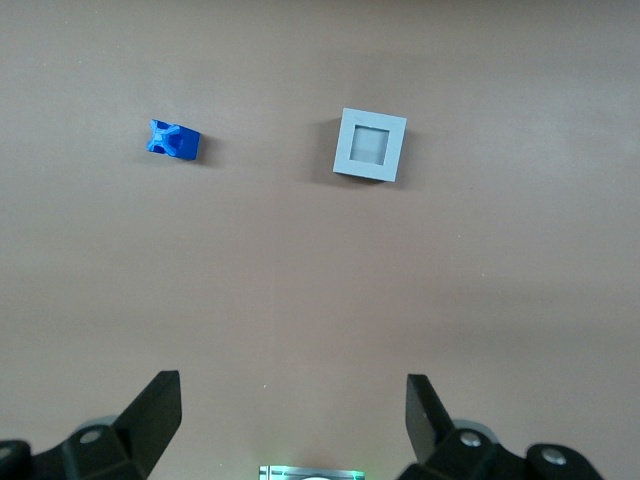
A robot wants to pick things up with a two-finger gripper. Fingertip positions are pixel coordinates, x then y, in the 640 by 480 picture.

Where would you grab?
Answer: [[160, 113], [179, 167]]

